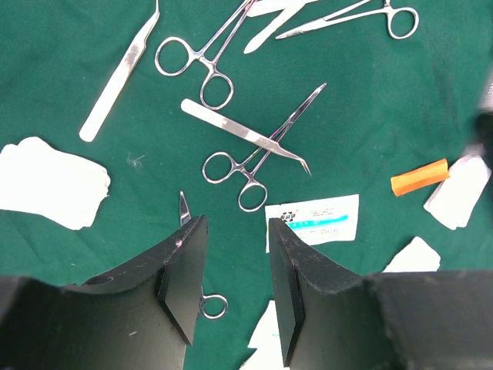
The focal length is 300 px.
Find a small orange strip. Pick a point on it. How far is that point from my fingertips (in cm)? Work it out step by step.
Where the fingertips would meet: at (236, 222), depth ≈ 14.9 cm
Small orange strip: at (435, 173), depth ≈ 29.8 cm
Ahead = object depth - fingertip depth = 29.8 - 14.9 = 14.9 cm
Right of the fingertips ≈ 19.3 cm
Down from the fingertips ≈ -3.3 cm
Total distance = sqrt(ahead^2 + right^2 + down^2) = sqrt(14.9^2 + 19.3^2 + (-3.3)^2) = 24.6 cm
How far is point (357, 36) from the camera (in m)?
0.246
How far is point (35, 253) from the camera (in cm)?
24.1
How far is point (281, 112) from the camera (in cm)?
25.1
